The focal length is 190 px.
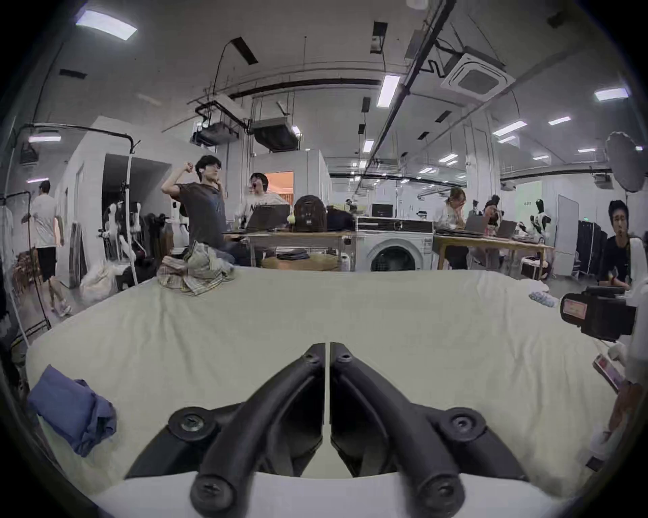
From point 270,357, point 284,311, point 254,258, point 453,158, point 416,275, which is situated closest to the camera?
point 270,357

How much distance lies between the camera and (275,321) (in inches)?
18.48

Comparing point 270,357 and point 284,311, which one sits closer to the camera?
point 270,357

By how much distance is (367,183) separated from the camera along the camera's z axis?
7.39m

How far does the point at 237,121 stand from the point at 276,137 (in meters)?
1.23

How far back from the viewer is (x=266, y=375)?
0.941 feet

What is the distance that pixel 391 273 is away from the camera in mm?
938

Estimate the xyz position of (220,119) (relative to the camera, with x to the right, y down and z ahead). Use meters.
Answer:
(-2.836, -3.836, 3.814)

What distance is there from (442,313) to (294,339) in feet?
1.40

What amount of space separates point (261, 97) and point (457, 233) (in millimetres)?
6631

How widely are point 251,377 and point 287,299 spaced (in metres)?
0.34

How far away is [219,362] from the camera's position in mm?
302

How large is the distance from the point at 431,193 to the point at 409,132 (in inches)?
111.19

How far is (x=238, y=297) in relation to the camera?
60.2 centimetres

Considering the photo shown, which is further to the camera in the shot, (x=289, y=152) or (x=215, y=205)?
(x=289, y=152)

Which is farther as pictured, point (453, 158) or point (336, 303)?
point (453, 158)

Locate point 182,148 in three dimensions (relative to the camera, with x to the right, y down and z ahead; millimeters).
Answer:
(-3644, -2870, 3502)

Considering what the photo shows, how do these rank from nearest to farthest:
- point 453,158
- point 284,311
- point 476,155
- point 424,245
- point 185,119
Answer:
point 284,311 < point 424,245 < point 185,119 < point 476,155 < point 453,158

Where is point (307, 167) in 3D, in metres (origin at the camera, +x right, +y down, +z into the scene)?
(-0.532, -3.013, 5.797)

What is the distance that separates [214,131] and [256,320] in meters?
5.80

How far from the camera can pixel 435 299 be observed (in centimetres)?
58.9

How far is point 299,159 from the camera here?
18.777 feet

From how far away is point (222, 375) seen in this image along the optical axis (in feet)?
0.89
